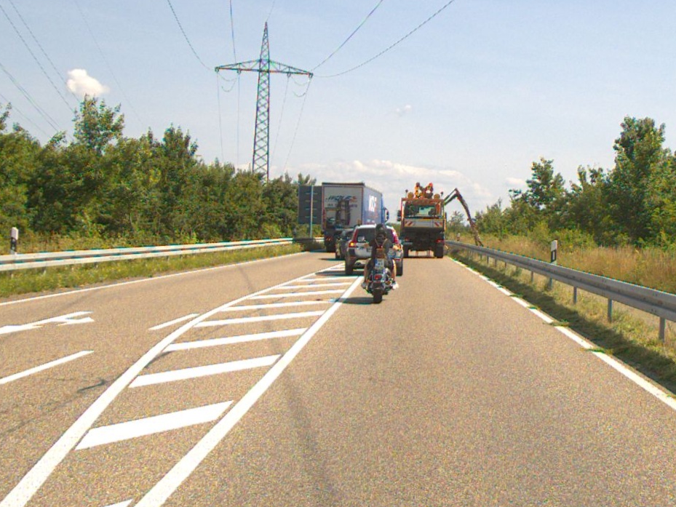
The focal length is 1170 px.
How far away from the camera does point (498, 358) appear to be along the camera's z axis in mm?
13628

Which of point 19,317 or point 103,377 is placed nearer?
point 103,377

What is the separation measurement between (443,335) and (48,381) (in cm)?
646

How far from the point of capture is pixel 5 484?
7119mm

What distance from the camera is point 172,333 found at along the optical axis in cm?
1663

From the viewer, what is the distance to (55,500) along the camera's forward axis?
21.9 feet

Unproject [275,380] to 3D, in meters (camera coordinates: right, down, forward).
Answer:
(-0.61, 1.19, 11.75)

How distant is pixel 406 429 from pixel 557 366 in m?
4.36

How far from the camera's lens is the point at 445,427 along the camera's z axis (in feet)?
29.7

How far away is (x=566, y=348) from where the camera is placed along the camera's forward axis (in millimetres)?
14964

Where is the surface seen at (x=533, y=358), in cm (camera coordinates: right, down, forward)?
(229, 118, 1364)

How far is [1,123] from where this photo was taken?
40838 millimetres

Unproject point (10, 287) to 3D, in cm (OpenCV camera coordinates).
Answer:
(-654, 64, 2418)

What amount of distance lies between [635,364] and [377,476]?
6.60 metres

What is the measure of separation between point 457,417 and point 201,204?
66.4m

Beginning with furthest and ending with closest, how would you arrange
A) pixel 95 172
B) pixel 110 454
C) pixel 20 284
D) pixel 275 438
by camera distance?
1. pixel 95 172
2. pixel 20 284
3. pixel 275 438
4. pixel 110 454

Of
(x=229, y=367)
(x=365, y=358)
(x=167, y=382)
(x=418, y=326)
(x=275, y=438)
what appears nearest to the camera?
(x=275, y=438)

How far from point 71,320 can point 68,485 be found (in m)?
11.7

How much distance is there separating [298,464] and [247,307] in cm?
1440

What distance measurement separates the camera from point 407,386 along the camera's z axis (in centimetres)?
1127

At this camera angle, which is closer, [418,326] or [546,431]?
[546,431]

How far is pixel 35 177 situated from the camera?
155ft

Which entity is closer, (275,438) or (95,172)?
(275,438)
